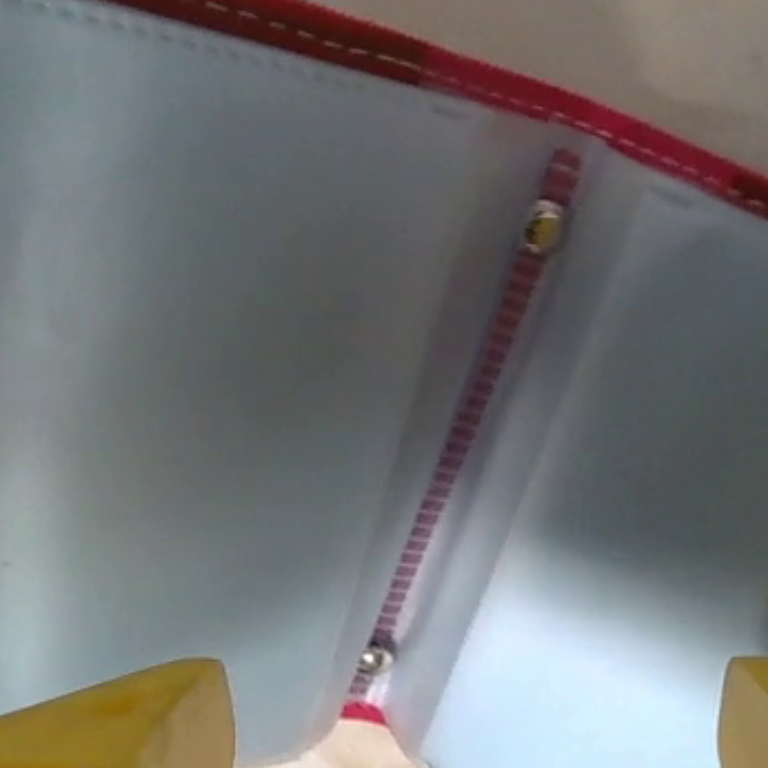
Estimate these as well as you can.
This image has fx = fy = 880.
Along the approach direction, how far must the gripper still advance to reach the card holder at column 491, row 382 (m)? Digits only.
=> 0.031
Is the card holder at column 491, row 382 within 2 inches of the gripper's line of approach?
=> Yes
